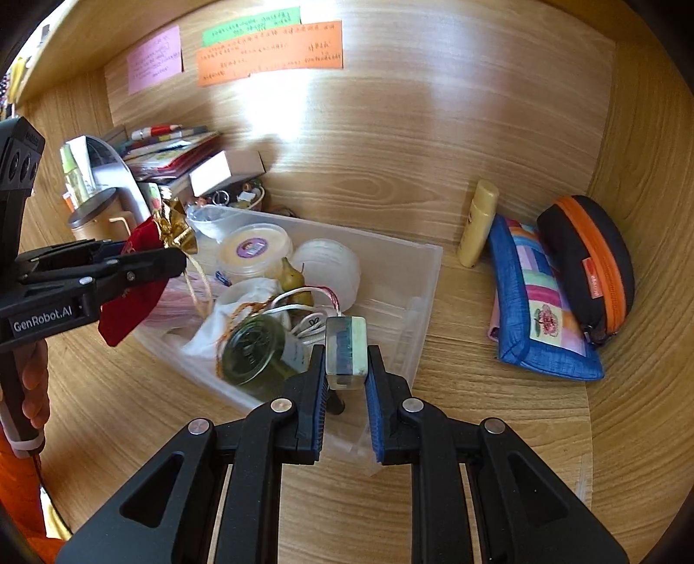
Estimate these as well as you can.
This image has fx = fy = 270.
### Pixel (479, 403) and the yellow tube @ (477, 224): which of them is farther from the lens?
The yellow tube @ (477, 224)

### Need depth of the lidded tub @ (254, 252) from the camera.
About 219 mm

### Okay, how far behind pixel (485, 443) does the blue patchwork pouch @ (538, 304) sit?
About 119 mm

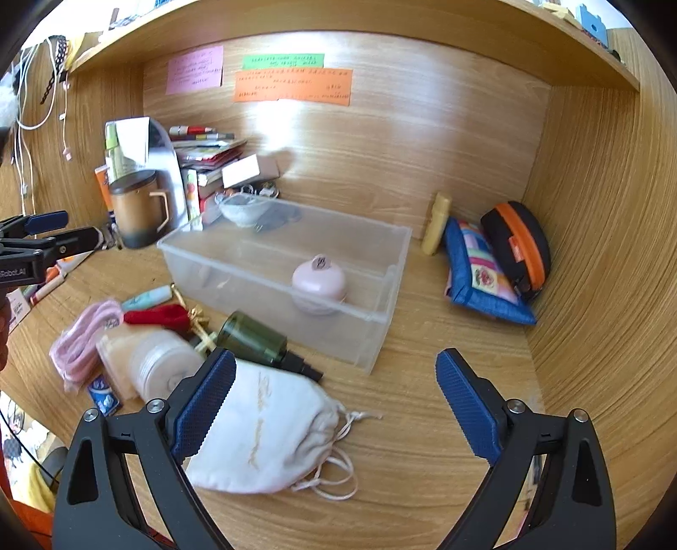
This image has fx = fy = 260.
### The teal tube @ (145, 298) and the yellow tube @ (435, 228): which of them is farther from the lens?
The yellow tube

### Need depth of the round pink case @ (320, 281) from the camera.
About 271 mm

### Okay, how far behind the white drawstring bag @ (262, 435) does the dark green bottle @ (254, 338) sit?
About 67 mm

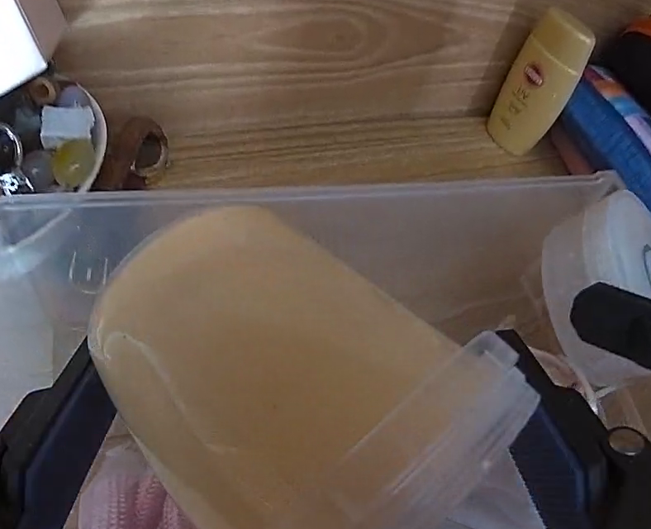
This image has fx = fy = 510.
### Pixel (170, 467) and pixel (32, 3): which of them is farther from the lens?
Pixel (32, 3)

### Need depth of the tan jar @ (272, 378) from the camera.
About 84 mm

